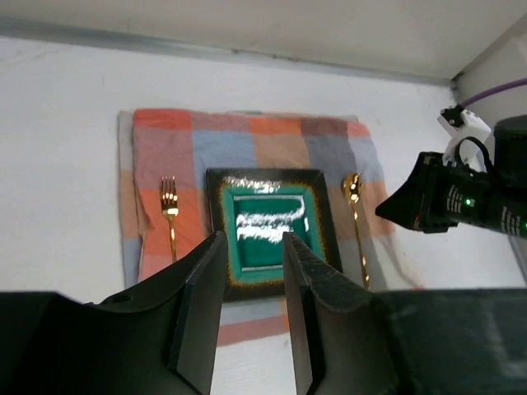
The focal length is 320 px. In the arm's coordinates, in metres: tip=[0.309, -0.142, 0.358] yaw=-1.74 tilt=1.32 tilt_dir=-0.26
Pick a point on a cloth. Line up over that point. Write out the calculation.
Cloth: at (178, 143)
Going straight down, the gripper lands at: (184, 307)
Gap right in the picture ≈ -0.034 m
Gap up in the picture ≈ 0.245 m
Picture right, in the arm's axes = (cos(yaw), sin(yaw)) = (cos(-1.74), sin(-1.74)) = (-0.168, -0.986)
Picture up, in the arm's axes = (-sin(yaw), cos(yaw)) = (0.986, -0.168)
Move = gap right * picture right + gap up * picture up = -0.034 * (-0.168, -0.986) + 0.245 * (0.986, -0.168) = (0.247, -0.008) m
Goal = tip + move = (0.309, -0.142) + (0.247, -0.008) = (0.556, -0.150) m
Distance to move = sqrt(0.247^2 + (-0.008)^2) = 0.247 m
Lined up before moving (within 0.02 m)? 0.247 >= 0.02, so no
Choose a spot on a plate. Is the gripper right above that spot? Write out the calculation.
Plate: at (257, 205)
Going straight down, the gripper lands at: (184, 307)
Gap right in the picture ≈ 0.101 m
Gap up in the picture ≈ 0.159 m
Picture right, in the arm's axes = (cos(yaw), sin(yaw)) = (cos(-1.74), sin(-1.74)) = (-0.168, -0.986)
Picture up, in the arm's axes = (-sin(yaw), cos(yaw)) = (0.986, -0.168)
Move = gap right * picture right + gap up * picture up = 0.101 * (-0.168, -0.986) + 0.159 * (0.986, -0.168) = (0.140, -0.126) m
Goal = tip + move = (0.309, -0.142) + (0.140, -0.126) = (0.449, -0.268) m
Distance to move = sqrt(0.140^2 + (-0.126)^2) = 0.188 m
Lined up (within 0.02 m)? 0.188 >= 0.02, so no
